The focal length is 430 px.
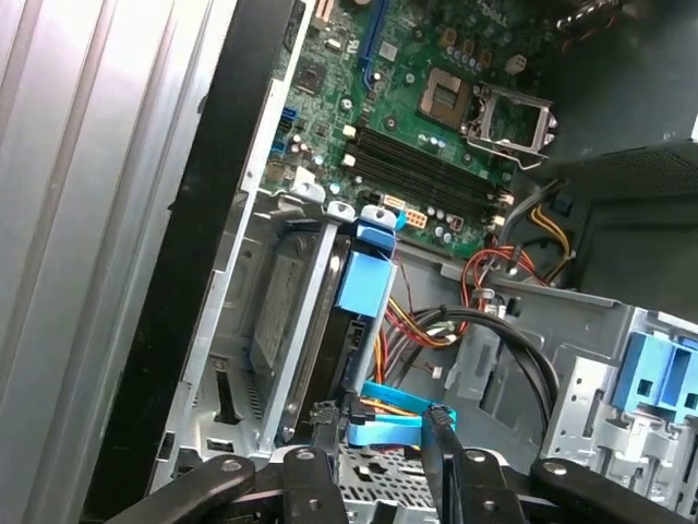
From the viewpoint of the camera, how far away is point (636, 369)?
243 mm

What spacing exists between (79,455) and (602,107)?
47.2cm

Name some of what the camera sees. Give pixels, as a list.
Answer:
- disk [286, 328]

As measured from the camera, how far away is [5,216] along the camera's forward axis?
285 millimetres

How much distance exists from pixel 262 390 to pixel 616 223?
360 millimetres

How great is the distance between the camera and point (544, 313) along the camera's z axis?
315 mm

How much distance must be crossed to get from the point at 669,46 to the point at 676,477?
0.286m

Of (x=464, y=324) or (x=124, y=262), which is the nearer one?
(x=124, y=262)

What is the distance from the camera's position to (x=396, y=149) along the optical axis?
0.347 m

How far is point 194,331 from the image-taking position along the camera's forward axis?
0.162 m

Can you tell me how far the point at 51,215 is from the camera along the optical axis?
0.293 metres

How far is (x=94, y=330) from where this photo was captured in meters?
0.308

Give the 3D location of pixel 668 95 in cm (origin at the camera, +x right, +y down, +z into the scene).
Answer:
(20.9, -11.2, 27.9)

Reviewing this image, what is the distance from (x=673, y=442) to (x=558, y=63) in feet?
1.040

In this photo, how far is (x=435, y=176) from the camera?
1.179 ft

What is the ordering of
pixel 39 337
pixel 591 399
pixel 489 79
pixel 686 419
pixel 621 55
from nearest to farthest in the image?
pixel 591 399
pixel 686 419
pixel 39 337
pixel 621 55
pixel 489 79

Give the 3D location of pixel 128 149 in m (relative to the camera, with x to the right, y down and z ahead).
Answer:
(-0.157, -0.084, 0.305)

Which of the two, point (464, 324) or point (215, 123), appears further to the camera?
point (464, 324)
